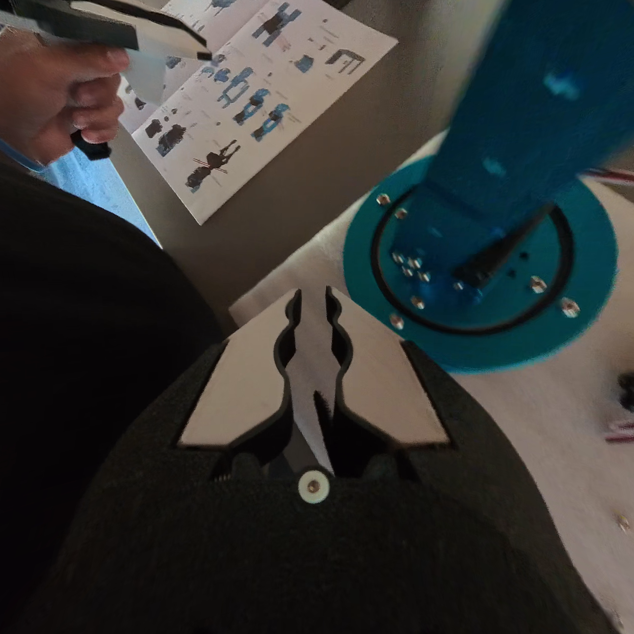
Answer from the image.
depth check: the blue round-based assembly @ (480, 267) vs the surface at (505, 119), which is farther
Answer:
blue round-based assembly @ (480, 267)
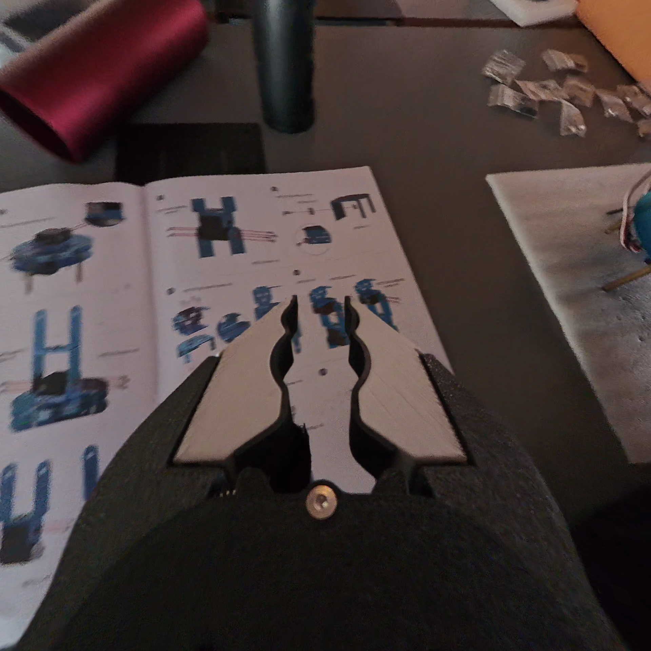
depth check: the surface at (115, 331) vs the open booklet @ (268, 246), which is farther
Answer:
open booklet @ (268, 246)
